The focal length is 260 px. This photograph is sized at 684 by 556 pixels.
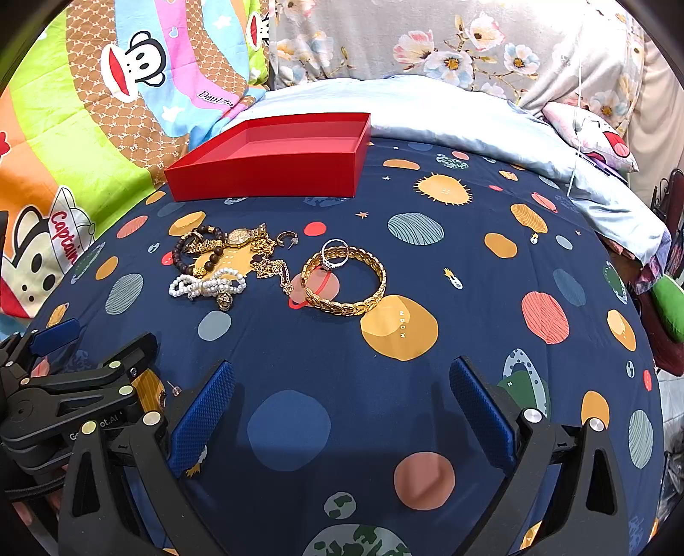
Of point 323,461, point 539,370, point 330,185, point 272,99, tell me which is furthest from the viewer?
point 272,99

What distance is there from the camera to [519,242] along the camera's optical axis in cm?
21.1

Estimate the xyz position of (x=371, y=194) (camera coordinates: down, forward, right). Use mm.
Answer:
(-97, 262, 28)

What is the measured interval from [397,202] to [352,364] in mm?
175

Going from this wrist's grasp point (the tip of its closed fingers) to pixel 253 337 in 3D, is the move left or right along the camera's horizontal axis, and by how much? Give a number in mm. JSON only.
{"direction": "left", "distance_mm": 55}

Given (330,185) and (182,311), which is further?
(330,185)

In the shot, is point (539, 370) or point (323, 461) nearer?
point (323, 461)

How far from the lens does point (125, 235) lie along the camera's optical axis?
0.243m

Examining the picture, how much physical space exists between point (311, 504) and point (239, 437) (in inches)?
1.92

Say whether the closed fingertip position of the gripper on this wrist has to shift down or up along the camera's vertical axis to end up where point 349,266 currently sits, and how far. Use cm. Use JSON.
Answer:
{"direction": "up", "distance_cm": 5.2}

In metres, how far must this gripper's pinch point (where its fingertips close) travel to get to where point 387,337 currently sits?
0.033

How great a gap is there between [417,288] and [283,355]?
96 millimetres

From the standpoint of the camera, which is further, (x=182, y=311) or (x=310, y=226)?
(x=310, y=226)

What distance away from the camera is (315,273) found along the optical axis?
0.187 metres

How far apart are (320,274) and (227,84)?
2.388ft

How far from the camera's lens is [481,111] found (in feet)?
2.227

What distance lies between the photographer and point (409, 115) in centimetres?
44.7

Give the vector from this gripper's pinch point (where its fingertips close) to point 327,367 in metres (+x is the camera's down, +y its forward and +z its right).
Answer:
(0.006, 0.009, -0.010)

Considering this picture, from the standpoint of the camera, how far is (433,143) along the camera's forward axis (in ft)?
1.293

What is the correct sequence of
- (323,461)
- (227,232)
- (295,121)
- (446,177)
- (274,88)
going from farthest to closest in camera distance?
(274,88) → (295,121) → (446,177) → (227,232) → (323,461)

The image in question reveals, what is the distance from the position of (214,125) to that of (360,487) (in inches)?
24.60

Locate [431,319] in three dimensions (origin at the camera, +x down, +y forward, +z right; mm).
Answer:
(19, 156, 54)

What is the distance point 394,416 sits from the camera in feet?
0.387

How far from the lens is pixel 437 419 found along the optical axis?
11.5 centimetres

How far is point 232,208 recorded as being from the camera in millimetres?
259

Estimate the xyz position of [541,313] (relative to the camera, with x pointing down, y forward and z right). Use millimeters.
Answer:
(19, 155, 145)

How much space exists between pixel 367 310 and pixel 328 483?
102 millimetres
